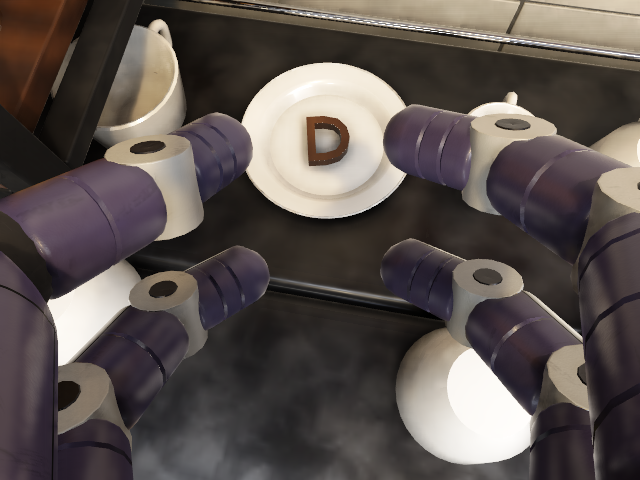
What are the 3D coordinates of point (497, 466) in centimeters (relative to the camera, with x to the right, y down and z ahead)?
(11.8, 15.1, 32.5)

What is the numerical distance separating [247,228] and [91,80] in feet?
0.495

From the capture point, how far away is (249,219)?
0.383m

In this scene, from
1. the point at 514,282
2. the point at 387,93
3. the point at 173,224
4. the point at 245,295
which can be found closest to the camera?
the point at 173,224

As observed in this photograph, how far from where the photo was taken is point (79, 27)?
1.460 feet

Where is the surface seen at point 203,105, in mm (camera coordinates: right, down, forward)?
(-100, -115, 417)

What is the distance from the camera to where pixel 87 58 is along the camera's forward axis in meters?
0.282

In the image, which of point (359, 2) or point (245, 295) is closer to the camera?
point (245, 295)

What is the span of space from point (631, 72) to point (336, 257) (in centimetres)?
30.6

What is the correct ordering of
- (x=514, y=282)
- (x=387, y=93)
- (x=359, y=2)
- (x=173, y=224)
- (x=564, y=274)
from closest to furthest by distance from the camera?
(x=173, y=224) < (x=514, y=282) < (x=564, y=274) < (x=387, y=93) < (x=359, y=2)

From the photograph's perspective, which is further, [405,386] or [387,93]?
[387,93]

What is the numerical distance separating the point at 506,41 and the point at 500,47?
7.0 cm

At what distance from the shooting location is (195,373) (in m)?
0.346

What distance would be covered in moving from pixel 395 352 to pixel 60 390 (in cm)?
24.7

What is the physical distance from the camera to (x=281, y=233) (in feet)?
1.243

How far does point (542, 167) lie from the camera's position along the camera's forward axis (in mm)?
131

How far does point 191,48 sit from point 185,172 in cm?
33.4

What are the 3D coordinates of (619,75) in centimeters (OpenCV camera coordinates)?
(25.9, -14.2, 42.1)

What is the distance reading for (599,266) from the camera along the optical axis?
0.097m

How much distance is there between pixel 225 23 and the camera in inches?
17.49

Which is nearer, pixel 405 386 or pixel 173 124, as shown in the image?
pixel 405 386

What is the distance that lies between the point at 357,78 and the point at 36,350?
0.365 meters

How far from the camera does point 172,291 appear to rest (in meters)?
0.184
